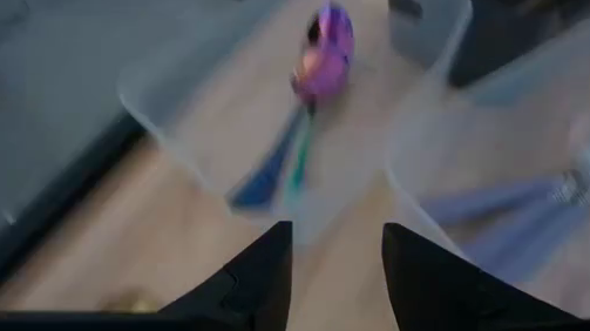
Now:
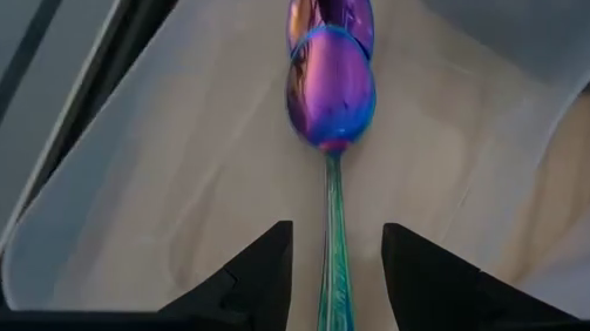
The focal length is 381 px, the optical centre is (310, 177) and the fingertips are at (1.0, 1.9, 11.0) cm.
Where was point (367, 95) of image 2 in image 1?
[339, 76]
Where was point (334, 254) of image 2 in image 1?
[297, 147]
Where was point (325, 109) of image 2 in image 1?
[310, 79]
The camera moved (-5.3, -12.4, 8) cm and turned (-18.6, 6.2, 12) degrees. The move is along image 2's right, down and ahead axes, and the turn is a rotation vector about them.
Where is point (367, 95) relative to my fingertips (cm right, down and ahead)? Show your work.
Match in image 1: (339, 76)
Lens distortion: small
With the camera's turn undone = (339, 76) rotated by (18.6, -6.2, -12) degrees = (259, -74)
Parallax in y = -74 - 95 = -169 px
Pixels from centre = -74 - 177 = -251 px
Depth = (focal length * move down - pixels from centre * move ahead) / parallax = (381 * (-12.4) - (-251) * 8) / (-169) = (-4724.4 - (-2008)) / (-169) = -2716.4 / (-169) = 16.1 cm
Right of the camera = (x - centre x) * depth / focal length = (367 - 310) * 16.1 / 381 = 2.4 cm
Down from the camera = (y - centre y) * depth / focal length = (95 - 177) * 16.1 / 381 = -3.5 cm
From the fingertips = (right, down, depth) - fingertips = (2.4, -3.5, 16.1) - (1.0, 1.9, 11.0) = (1.4, -5.4, 5.1) cm
If I closed now, would that point be between the fingertips? no
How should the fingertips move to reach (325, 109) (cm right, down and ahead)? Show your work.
Match in image 1: (310, 79)
Lens distortion: small
With the camera's turn undone = (310, 79) rotated by (18.6, -6.2, -12) degrees = (227, -64)
Parallax in y = -64 - 109 = -173 px
Pixels from centre = -64 - 177 = -241 px
Depth = (focal length * move down - pixels from centre * move ahead) / parallax = (381 * (-12.4) - (-241) * 8) / (-173) = (-4724.4 - (-1928)) / (-173) = -2796.4 / (-173) = 16.2 cm
Right of the camera = (x - centre x) * depth / focal length = (325 - 310) * 16.2 / 381 = 0.6 cm
Down from the camera = (y - centre y) * depth / focal length = (109 - 177) * 16.2 / 381 = -2.9 cm
From the fingertips = (right, down, depth) - fingertips = (0.6, -2.9, 16.2) - (1.0, 1.9, 11.0) = (-0.4, -4.8, 5.2) cm
If I closed now, would that point be between the fingertips? no
